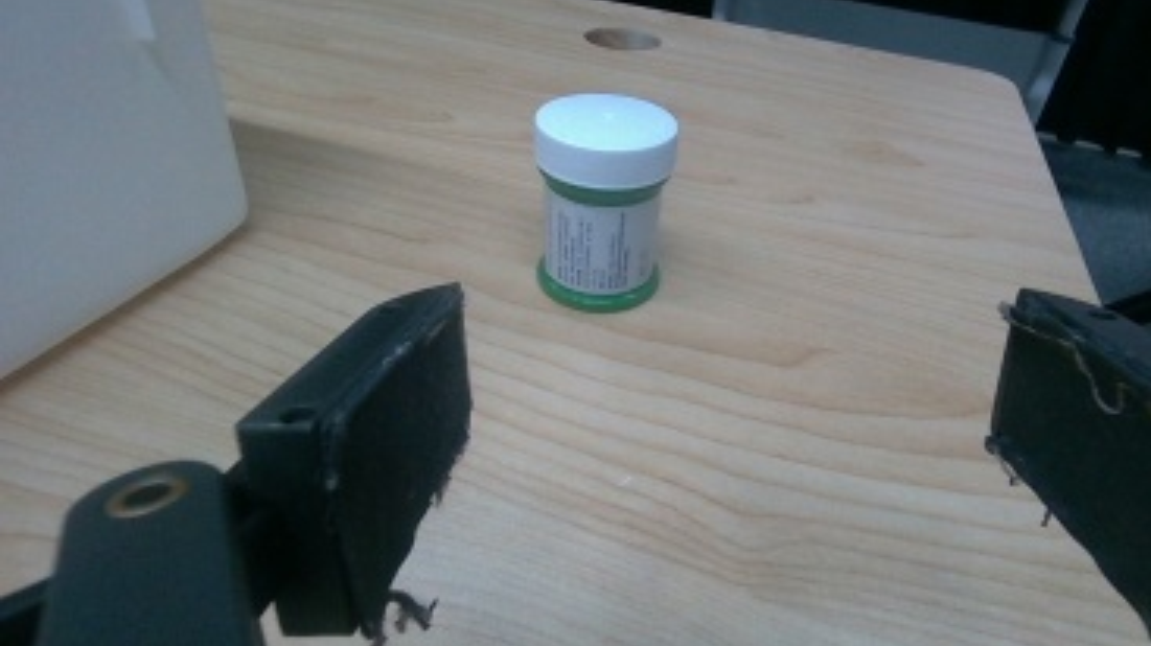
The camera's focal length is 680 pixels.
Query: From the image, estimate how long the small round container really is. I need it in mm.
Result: Approx. 64 mm.
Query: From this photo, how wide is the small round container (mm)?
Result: Approx. 32 mm.
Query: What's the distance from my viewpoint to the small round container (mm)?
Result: Approx. 185 mm.
